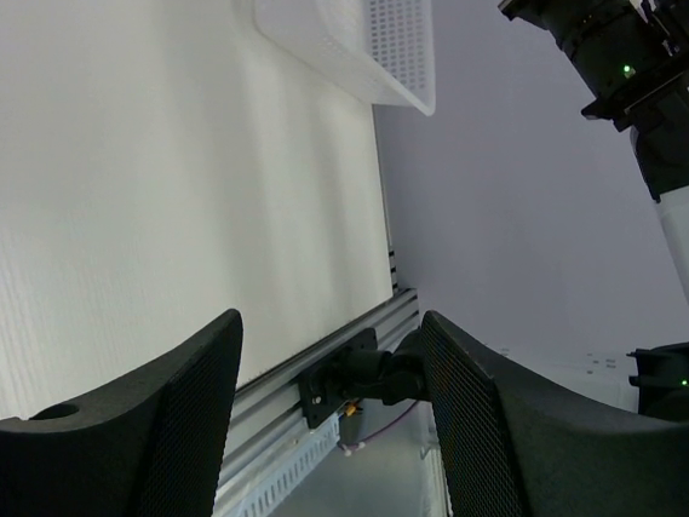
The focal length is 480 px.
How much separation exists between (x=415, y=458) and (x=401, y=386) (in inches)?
15.45

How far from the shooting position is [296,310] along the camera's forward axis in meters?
0.557

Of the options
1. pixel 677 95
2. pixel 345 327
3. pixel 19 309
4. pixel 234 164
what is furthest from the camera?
pixel 345 327

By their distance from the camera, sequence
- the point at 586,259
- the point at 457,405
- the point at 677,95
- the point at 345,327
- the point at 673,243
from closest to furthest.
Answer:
1. the point at 457,405
2. the point at 677,95
3. the point at 673,243
4. the point at 345,327
5. the point at 586,259

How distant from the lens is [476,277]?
854mm

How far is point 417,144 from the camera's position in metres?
0.856

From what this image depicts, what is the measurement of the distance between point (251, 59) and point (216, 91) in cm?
7.5

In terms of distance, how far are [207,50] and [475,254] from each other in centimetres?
57.2

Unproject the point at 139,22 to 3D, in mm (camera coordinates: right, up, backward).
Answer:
(-166, 191, -380)

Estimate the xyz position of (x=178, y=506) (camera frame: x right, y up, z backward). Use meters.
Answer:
(-0.032, -0.047, -0.089)

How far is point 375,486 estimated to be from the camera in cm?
71.8

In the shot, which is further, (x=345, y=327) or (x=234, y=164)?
(x=345, y=327)

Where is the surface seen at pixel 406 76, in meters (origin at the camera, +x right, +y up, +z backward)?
(0.097, 0.285, -0.745)

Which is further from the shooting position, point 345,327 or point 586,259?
point 586,259

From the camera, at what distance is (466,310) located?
87.4 cm

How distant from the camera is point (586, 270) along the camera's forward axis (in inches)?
30.33

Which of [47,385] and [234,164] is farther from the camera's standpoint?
[234,164]

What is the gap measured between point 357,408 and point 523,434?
631 millimetres

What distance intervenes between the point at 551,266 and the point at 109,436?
2.696 ft

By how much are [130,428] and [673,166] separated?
0.429 m

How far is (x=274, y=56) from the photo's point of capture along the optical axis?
54.2 cm

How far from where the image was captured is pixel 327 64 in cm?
57.5

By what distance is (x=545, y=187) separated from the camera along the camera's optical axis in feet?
2.536
